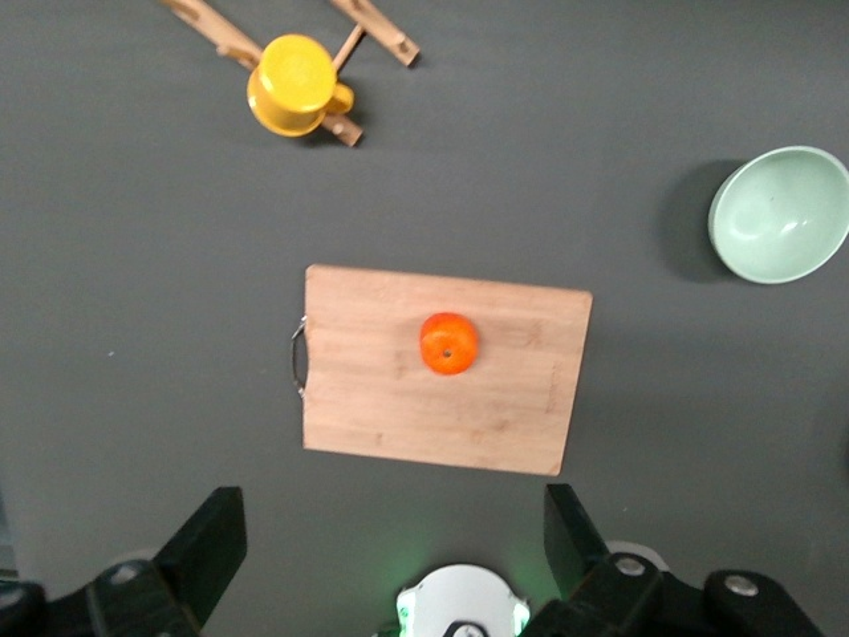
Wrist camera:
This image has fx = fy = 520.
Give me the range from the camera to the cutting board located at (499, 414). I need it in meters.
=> 0.630 meters
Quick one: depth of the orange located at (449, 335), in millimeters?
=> 551 millimeters
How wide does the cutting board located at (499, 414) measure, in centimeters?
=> 32.3 centimeters
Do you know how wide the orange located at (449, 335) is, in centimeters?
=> 6.2 centimeters
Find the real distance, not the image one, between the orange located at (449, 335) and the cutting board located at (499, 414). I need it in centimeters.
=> 14.2 centimeters
